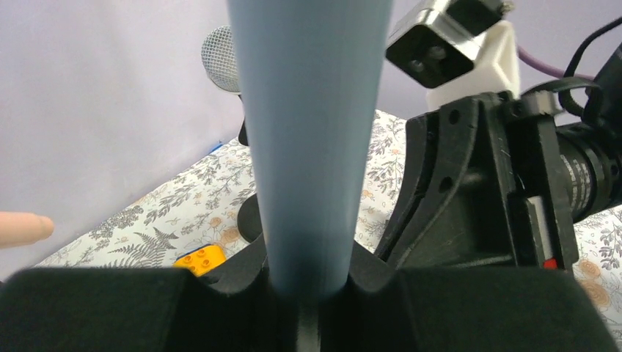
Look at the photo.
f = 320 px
What's the distance from my viewpoint to the spot at pixel (x=188, y=25)? Roughly 484 mm from the viewpoint.
Which object lies further away from the lens, the spot at pixel (x=337, y=331) or the spot at pixel (x=15, y=255)? My answer is the spot at pixel (x=15, y=255).
How far from the camera would you say the spot at pixel (x=234, y=281) is? It's 72 mm away.
I need to know: is the spot at pixel (x=393, y=111) nearer the camera than the spot at pixel (x=411, y=23) is? Answer yes or no. no
For the log: distance between the spot at pixel (x=188, y=25) and the spot at pixel (x=590, y=173)? Roughly 521 mm in a straight line.
